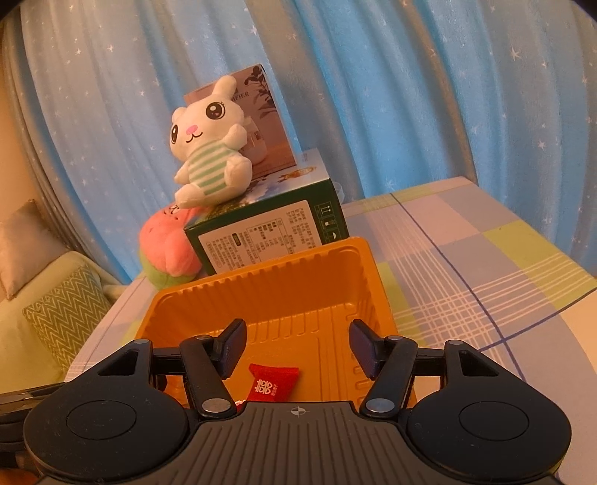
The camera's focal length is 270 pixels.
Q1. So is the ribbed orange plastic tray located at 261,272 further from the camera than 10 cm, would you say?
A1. Yes

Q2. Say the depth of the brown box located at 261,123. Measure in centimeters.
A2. Depth: 40.6 cm.

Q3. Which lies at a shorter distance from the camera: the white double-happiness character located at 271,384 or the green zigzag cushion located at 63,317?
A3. The white double-happiness character is closest.

